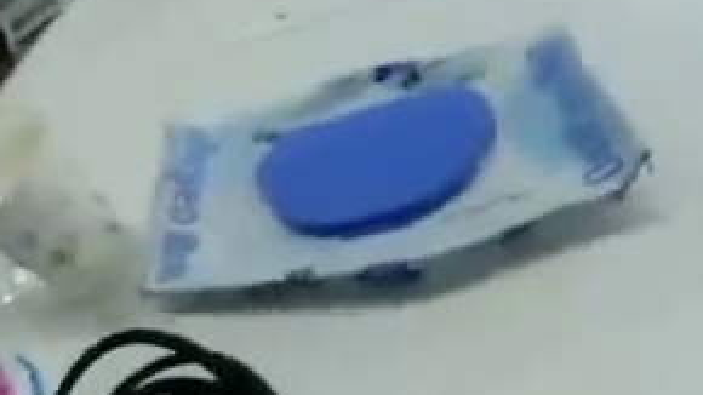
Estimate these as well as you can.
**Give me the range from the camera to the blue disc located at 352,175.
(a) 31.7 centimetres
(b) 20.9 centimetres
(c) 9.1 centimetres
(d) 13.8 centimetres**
b

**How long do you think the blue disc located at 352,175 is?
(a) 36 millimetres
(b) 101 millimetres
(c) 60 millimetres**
b

